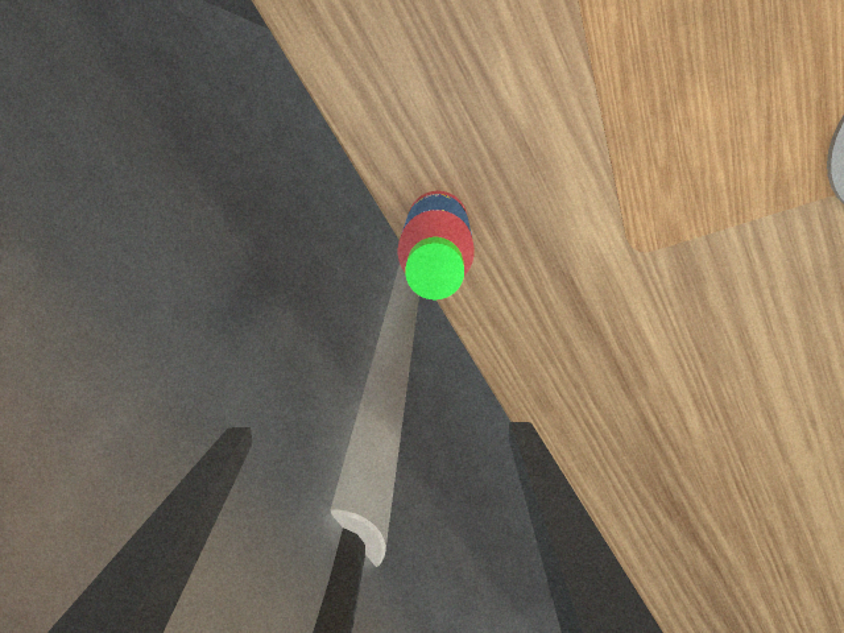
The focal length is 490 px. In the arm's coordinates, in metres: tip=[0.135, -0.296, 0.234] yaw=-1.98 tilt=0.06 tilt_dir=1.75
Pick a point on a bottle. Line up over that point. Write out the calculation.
Bottle: at (435, 245)
Spot straight below the gripper: (410, 277)
Offset right in the image ≈ 0.016 m
Offset up in the image ≈ 0.026 m
Image right, in the arm's axes = (cos(yaw), sin(yaw)) = (cos(-1.98), sin(-1.98)) = (-0.398, -0.917)
Image up, in the arm's axes = (-sin(yaw), cos(yaw)) = (0.917, -0.398)
Move = offset right × image right + offset up × image up = 0.016 × (-0.398, -0.917) + 0.026 × (0.917, -0.398) = (0.017, -0.025) m
Goal = tip + move = (0.135, -0.296) + (0.017, -0.025) = (0.152, -0.321) m
Length of the move = √(0.017² + (-0.025)²) = 0.030 m
Lined up already (within 0.02 m)? 0.030 ≥ 0.02, so no
